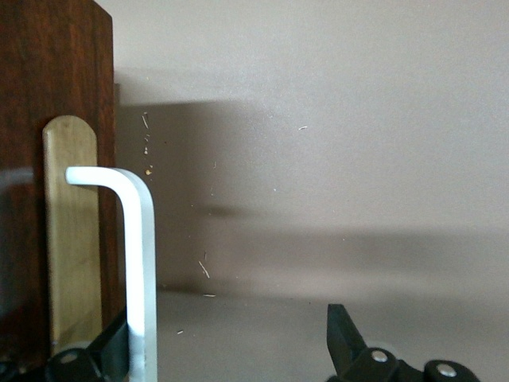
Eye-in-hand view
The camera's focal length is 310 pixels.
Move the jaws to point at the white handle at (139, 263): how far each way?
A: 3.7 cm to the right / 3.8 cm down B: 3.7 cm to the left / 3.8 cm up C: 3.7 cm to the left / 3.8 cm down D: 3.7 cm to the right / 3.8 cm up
B
